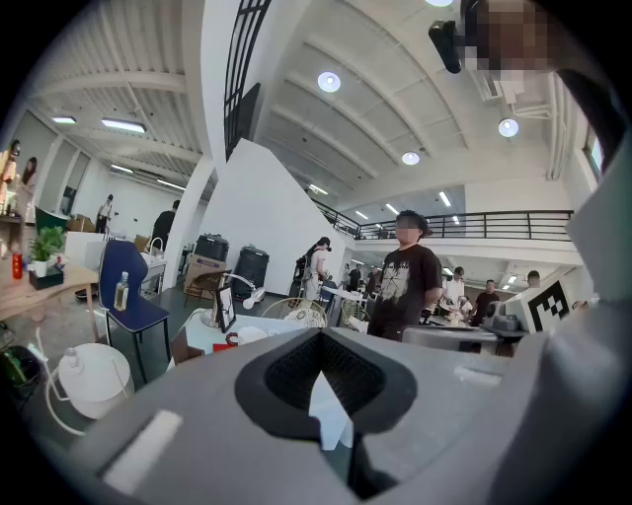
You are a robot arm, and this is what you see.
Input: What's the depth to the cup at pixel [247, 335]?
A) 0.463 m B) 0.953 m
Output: A) 0.463 m
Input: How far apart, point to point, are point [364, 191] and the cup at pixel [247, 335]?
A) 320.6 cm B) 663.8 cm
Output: B) 663.8 cm
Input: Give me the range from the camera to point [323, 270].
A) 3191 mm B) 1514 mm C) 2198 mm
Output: C) 2198 mm
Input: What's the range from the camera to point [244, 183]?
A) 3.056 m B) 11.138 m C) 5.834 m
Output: A) 3.056 m
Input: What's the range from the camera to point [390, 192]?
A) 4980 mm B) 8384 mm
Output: A) 4980 mm
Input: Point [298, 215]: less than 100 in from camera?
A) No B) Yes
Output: A) No
